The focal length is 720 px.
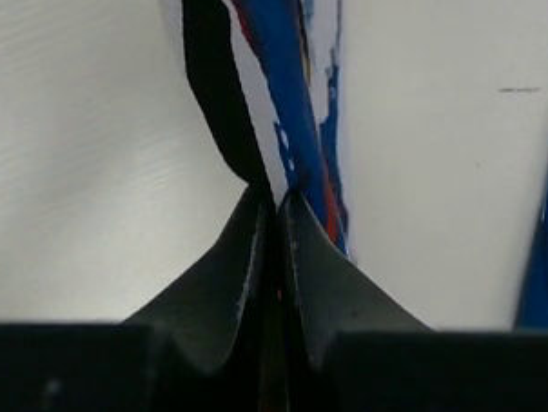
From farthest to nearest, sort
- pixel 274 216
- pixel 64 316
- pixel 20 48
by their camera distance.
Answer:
pixel 64 316 → pixel 20 48 → pixel 274 216

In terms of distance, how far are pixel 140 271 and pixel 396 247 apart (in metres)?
0.136

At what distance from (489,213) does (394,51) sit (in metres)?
0.107

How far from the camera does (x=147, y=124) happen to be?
348mm

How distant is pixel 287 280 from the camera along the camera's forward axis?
0.329 ft

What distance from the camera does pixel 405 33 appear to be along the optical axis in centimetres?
35.6

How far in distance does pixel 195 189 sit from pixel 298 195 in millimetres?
225

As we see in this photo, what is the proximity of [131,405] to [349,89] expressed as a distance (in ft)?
1.103

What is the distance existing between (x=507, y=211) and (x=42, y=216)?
24.7cm

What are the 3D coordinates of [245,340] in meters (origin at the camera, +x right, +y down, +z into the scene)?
(-0.003, 0.014, 0.077)

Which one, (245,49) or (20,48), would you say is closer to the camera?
(245,49)

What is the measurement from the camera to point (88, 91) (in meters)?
0.338

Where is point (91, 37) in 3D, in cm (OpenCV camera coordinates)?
(-8.6, -8.0, 33.0)

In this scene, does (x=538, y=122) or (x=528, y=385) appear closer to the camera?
(x=528, y=385)

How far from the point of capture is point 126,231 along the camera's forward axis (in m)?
0.362

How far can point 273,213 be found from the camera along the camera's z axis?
13.3cm

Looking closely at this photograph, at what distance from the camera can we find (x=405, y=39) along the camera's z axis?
357 mm

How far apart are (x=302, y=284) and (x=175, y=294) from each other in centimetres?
1.7

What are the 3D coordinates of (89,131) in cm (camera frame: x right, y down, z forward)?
(-8.9, -3.6, 34.4)

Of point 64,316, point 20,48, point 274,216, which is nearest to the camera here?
point 274,216

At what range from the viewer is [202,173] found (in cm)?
36.0

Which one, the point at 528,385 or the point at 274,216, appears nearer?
the point at 528,385

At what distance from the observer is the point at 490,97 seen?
0.375 m
